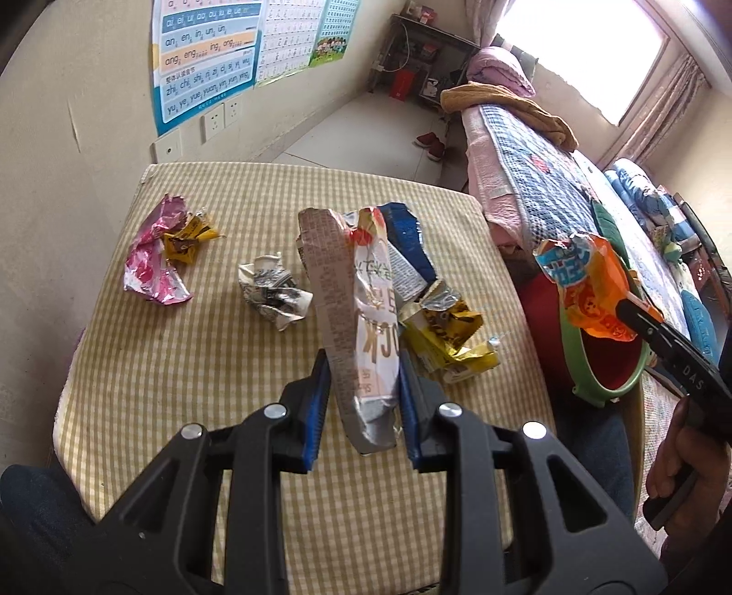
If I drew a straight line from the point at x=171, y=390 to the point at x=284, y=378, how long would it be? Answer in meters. 0.107 m
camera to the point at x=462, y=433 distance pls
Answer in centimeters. 6.4 cm
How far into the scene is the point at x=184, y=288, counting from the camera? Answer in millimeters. 241 mm
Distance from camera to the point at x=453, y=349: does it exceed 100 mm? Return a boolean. True
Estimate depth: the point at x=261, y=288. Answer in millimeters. 234 mm
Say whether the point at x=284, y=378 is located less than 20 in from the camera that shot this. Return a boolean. True
